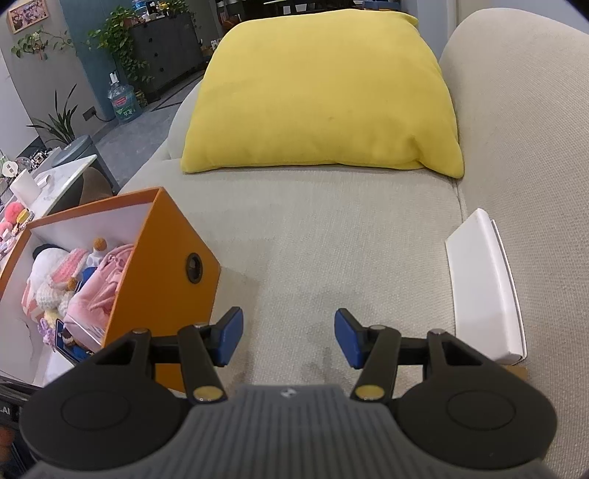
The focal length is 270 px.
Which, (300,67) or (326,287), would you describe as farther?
(300,67)

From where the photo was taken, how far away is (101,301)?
0.654 feet

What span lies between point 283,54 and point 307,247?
0.326 metres

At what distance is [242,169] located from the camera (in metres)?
0.418

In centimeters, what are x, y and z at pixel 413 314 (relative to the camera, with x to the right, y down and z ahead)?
(11.3, 5.8, 23.2)

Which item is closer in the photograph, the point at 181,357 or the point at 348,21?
the point at 181,357

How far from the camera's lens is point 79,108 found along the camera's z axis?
250.2 cm

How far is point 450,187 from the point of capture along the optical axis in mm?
321

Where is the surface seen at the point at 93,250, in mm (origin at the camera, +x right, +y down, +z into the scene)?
(-246, -2, 280)

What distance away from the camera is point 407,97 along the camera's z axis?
31.7 centimetres

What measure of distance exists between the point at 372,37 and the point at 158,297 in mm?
481

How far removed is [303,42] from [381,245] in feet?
1.176

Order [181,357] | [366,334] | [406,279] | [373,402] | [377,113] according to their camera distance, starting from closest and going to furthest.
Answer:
[373,402], [181,357], [366,334], [406,279], [377,113]

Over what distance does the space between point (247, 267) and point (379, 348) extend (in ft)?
0.740

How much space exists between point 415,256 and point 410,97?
227 millimetres

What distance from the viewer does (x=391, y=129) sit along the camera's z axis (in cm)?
33.1

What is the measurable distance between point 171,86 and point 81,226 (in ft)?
13.646

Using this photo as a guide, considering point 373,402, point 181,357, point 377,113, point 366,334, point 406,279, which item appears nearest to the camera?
point 373,402

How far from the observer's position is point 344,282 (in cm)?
26.6

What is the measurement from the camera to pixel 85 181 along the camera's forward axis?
51.0cm

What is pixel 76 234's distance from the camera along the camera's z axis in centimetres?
26.6

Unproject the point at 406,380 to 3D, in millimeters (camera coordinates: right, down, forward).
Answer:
(90, 99, 184)

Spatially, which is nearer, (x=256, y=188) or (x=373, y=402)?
(x=373, y=402)
